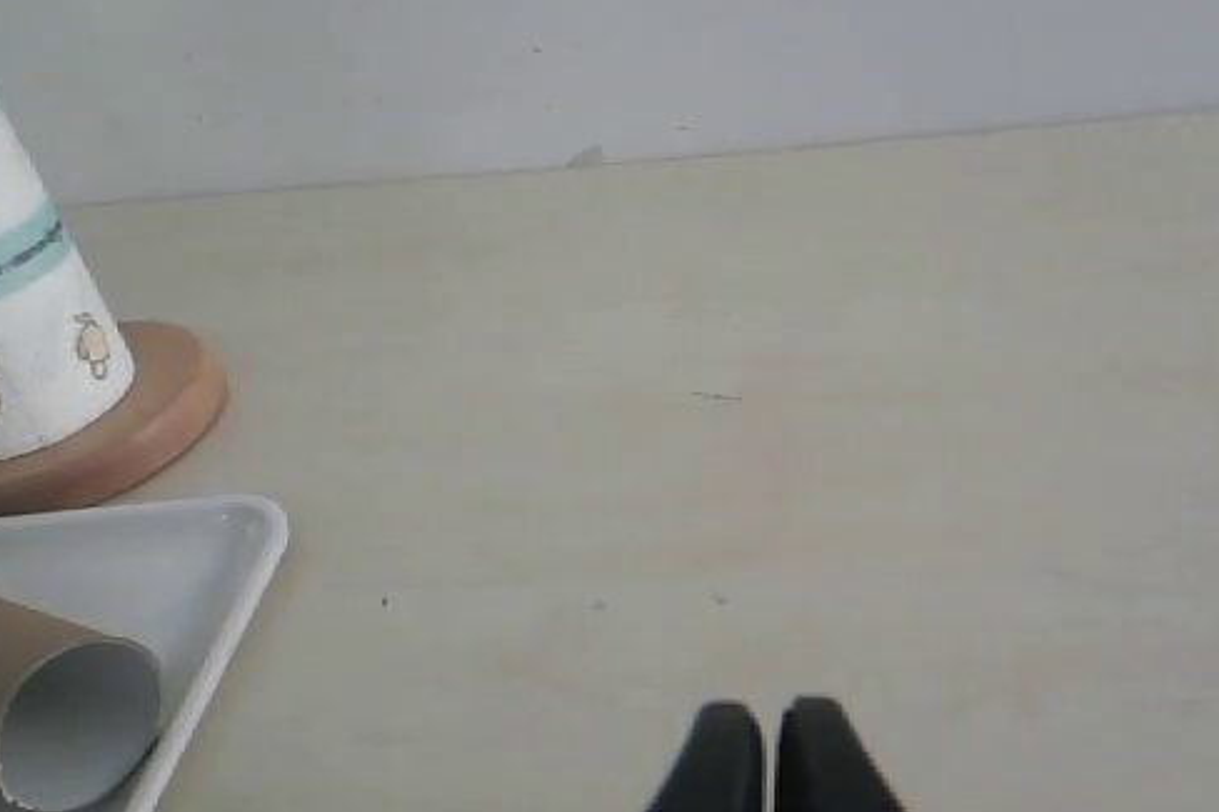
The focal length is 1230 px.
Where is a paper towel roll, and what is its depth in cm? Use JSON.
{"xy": [68, 688], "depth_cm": 34.7}
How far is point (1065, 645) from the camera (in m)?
0.356
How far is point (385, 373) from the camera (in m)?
0.538
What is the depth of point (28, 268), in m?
0.468
